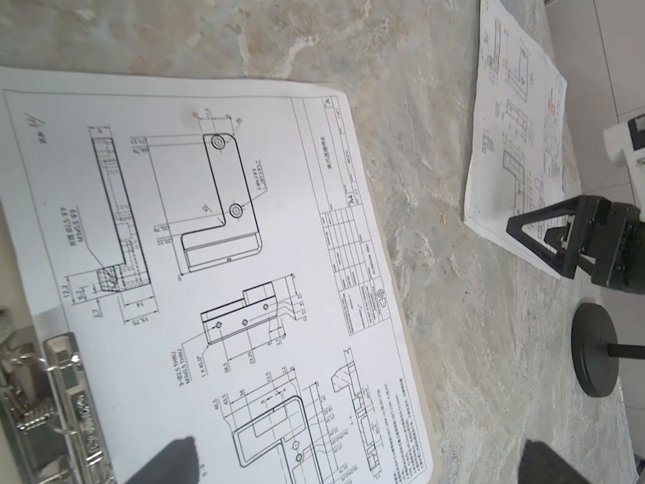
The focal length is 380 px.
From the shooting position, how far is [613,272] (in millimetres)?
305

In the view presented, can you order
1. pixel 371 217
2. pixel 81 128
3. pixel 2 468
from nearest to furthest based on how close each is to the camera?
1. pixel 2 468
2. pixel 81 128
3. pixel 371 217

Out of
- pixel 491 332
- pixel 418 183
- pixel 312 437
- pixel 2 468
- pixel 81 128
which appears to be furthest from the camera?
pixel 491 332

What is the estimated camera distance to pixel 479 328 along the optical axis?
0.361 metres

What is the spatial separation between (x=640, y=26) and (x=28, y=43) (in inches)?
28.25

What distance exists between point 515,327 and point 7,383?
0.408 meters

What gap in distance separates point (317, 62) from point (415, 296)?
0.191 meters

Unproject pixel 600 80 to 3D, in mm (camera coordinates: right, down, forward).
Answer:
(447, -242, 565)

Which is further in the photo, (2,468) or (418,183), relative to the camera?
(418,183)

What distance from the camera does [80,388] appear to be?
176 mm

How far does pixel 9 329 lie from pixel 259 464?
138 mm

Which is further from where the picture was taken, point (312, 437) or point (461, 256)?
point (461, 256)

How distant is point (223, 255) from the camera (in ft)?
0.761

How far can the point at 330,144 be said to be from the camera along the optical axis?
28.5 cm

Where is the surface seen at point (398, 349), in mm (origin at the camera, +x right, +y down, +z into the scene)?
(60, 78, 295)

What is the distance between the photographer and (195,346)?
21.8 centimetres

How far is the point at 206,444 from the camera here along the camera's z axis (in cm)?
21.4

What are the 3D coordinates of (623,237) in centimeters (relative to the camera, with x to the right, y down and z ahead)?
(26.0, -0.3, 30.3)

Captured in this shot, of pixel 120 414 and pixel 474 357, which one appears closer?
pixel 120 414

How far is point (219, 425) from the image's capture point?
0.219m

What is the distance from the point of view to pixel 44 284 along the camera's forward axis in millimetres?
187

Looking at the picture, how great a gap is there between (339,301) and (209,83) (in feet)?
0.515

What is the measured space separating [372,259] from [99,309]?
17.5 centimetres
